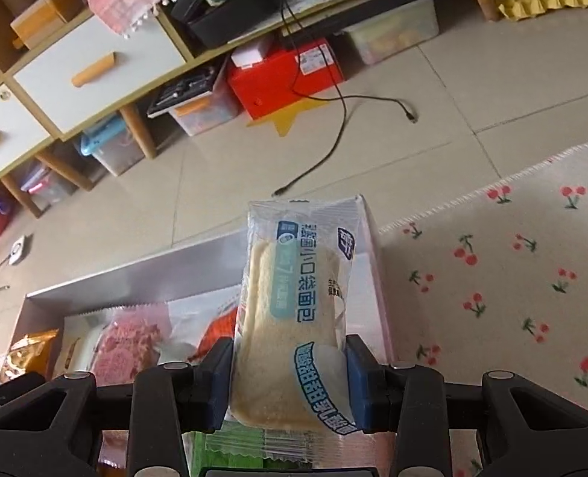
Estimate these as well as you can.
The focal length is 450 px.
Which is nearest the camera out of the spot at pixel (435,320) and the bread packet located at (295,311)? The bread packet located at (295,311)
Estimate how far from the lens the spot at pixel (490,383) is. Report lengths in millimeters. About 84 millimeters
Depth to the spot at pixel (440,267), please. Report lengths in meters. About 0.228 meters
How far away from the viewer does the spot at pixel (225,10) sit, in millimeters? About 764 millimeters
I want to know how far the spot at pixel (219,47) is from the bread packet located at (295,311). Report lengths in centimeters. About 83.5 centimeters
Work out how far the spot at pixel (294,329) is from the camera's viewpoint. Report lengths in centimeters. About 13.2 centimeters
